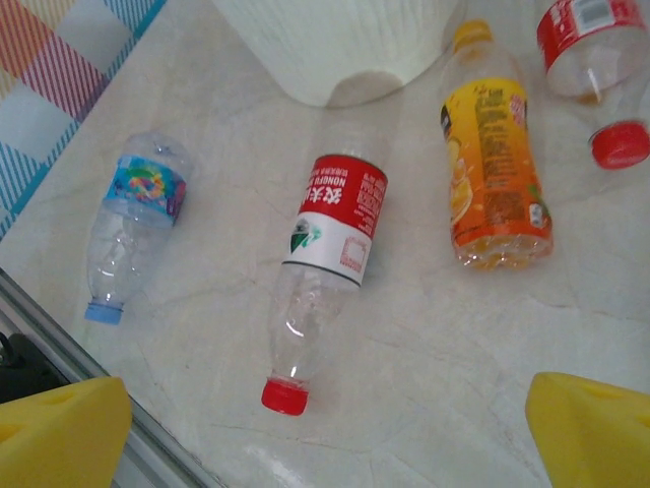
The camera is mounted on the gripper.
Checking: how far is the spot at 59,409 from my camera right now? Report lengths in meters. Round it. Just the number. 0.07
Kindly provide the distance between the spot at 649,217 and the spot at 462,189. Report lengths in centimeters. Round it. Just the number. 13
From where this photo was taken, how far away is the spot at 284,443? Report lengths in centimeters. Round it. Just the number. 30
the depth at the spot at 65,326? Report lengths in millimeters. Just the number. 447
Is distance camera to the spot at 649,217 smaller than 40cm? yes
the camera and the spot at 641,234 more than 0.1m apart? yes
